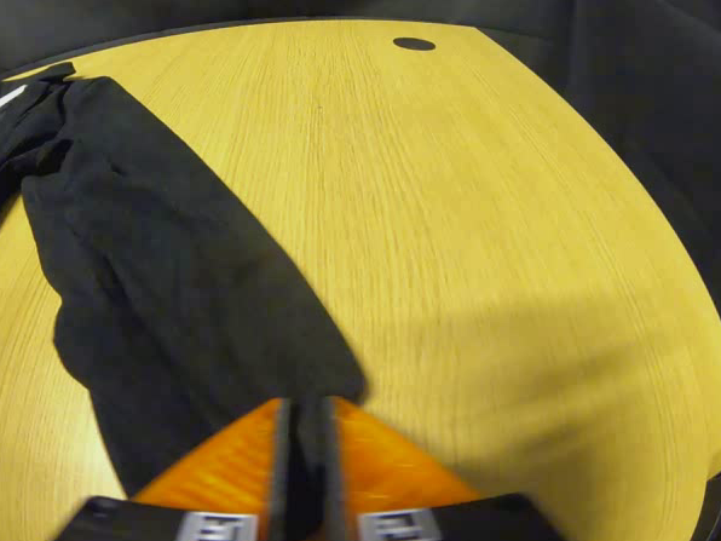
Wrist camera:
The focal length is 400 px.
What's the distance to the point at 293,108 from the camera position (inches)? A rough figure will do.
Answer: Depth: 12 in.
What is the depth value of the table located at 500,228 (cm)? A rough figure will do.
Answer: I'd say 23 cm.
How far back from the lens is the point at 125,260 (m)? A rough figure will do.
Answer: Maybe 0.19 m.
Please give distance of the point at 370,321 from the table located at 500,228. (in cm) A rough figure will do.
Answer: Estimated: 11 cm.
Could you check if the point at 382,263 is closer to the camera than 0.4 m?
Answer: Yes.
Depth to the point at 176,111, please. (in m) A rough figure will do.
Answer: That's 0.31 m.
